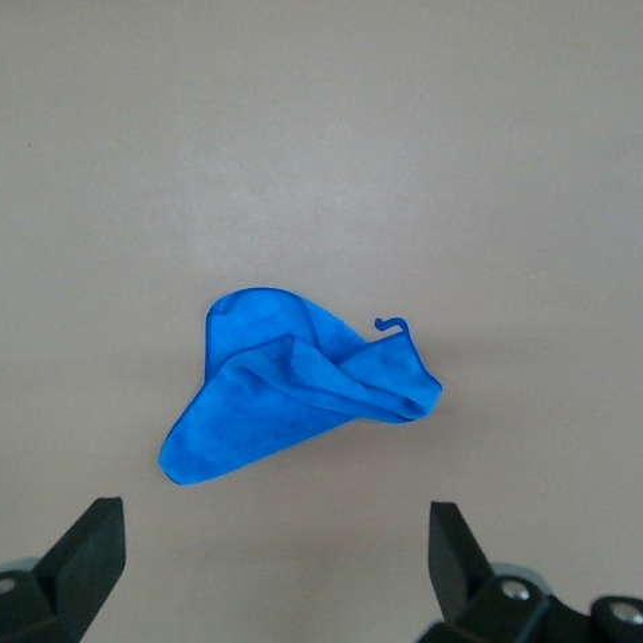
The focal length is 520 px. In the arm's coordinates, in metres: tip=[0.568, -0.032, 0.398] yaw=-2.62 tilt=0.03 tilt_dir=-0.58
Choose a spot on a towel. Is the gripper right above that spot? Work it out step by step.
Towel: at (290, 371)
Spot straight below the gripper: (307, 347)
Offset right in the picture ~ -0.019 m
Offset up in the picture ~ -0.026 m
Picture right, in the arm's axes = (cos(yaw), sin(yaw)) = (cos(-2.62), sin(-2.62)) = (-0.867, -0.498)
Picture up, in the arm's axes = (-sin(yaw), cos(yaw)) = (0.498, -0.867)
Move = offset right * picture right + offset up * picture up = -0.019 * (-0.867, -0.498) + (-0.026) * (0.498, -0.867) = (0.004, 0.032) m
Goal = tip + move = (0.568, -0.032) + (0.004, 0.032) = (0.572, 0.000) m
Length of the move = sqrt(0.004**2 + 0.032**2) = 0.032 m
Lined up (within 0.02 m)? 0.032 >= 0.02, so no
